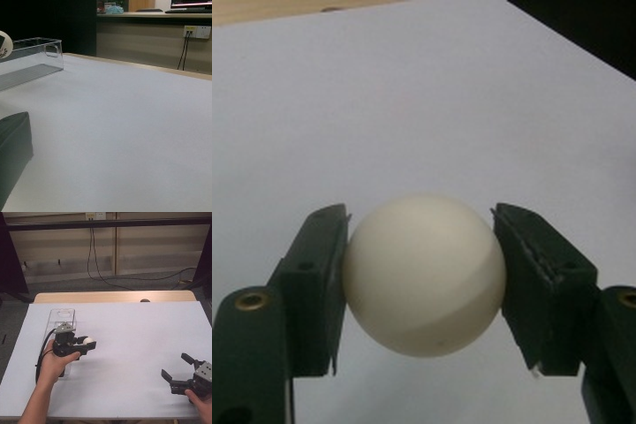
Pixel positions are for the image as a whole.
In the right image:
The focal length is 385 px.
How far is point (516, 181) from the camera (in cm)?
29.3
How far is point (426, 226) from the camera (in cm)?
7.0
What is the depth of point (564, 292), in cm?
6.9
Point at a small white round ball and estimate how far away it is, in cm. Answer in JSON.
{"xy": [424, 273], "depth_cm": 6.9}
